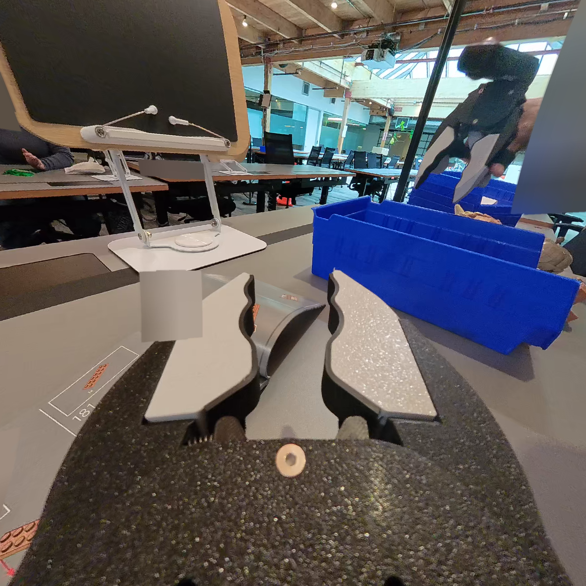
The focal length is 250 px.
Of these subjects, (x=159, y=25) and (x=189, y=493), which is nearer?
(x=189, y=493)

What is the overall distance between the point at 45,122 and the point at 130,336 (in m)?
0.27

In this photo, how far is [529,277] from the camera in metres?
0.23

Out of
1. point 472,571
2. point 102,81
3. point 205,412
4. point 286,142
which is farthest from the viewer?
point 286,142

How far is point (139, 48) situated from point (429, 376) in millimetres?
497

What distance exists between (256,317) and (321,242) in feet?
0.61

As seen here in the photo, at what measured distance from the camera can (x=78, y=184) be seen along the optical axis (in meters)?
1.23

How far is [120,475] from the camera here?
51mm

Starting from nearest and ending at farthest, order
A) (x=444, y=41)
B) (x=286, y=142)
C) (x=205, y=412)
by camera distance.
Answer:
(x=205, y=412) < (x=444, y=41) < (x=286, y=142)

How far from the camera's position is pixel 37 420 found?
0.16 m

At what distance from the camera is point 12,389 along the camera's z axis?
0.18 m

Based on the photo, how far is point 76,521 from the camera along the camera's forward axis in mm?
45

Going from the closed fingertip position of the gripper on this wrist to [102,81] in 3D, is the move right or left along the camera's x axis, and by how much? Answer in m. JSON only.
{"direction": "left", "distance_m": 0.235}

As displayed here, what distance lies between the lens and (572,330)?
335 millimetres

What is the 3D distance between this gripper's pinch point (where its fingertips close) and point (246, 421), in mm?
113

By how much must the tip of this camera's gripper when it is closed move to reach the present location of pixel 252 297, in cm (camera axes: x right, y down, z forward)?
(-2.0, 1.1, -1.9)

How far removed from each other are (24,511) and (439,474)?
0.20 metres

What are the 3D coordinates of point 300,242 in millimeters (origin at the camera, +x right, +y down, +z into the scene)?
(16, -104, 509)

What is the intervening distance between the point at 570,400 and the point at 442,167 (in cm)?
36.9

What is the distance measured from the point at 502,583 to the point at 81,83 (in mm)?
479

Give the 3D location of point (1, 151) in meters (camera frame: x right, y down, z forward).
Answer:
(-1.649, -0.803, 1.392)

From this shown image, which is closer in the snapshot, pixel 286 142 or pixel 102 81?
pixel 102 81

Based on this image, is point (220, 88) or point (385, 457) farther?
point (220, 88)

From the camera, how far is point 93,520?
4.5 centimetres

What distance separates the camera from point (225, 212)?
88.53 inches

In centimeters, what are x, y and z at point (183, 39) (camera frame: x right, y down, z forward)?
(-16.2, -37.5, 36.4)

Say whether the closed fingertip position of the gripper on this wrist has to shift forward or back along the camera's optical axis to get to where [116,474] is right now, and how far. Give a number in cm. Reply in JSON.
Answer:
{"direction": "back", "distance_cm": 9.3}
